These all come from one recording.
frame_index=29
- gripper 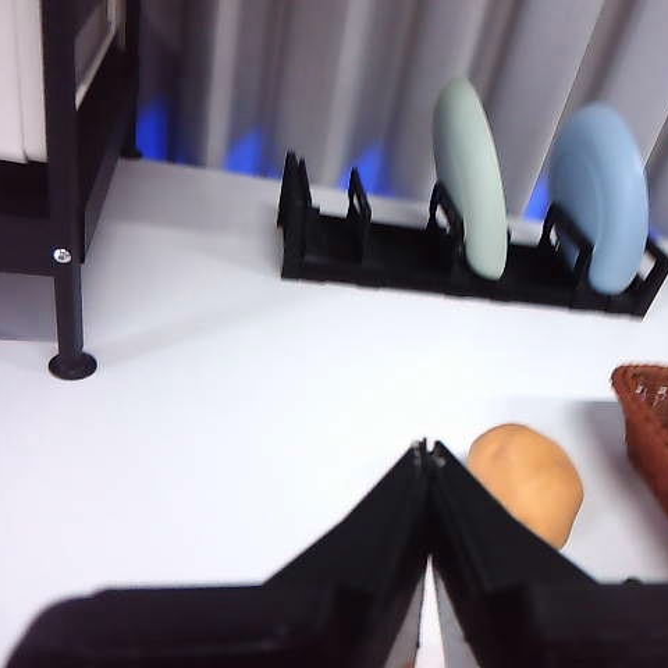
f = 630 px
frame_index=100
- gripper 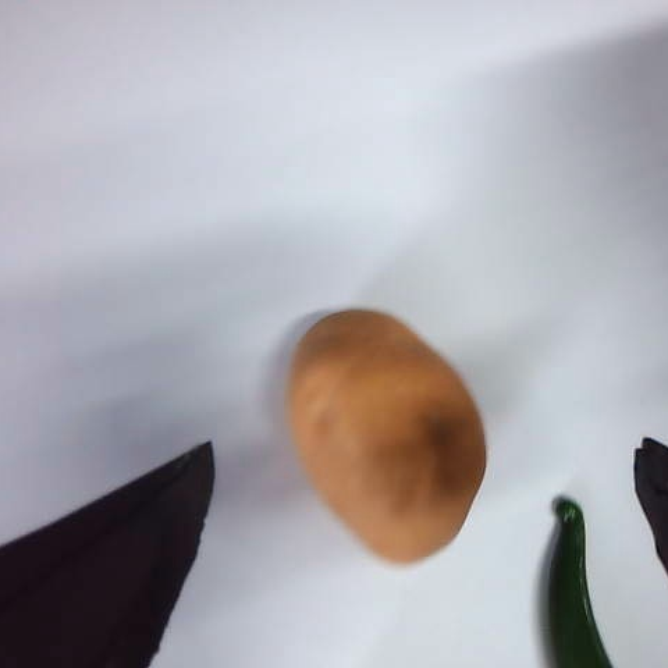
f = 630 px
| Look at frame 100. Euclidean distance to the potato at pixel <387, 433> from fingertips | 72 mm |
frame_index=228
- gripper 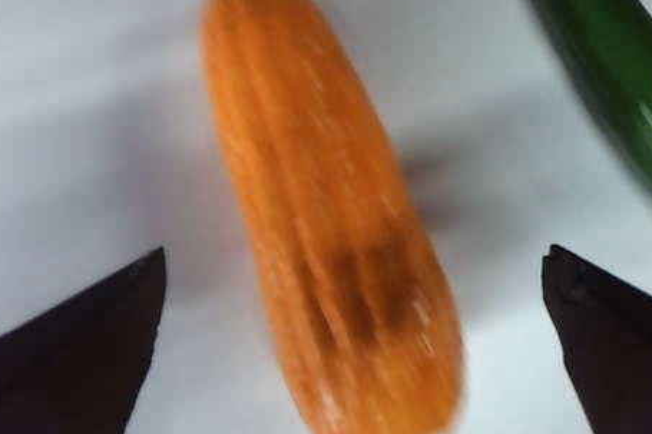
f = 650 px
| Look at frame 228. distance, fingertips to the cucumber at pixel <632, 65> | 102 mm |
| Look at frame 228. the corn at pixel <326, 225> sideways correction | left: 7 mm |
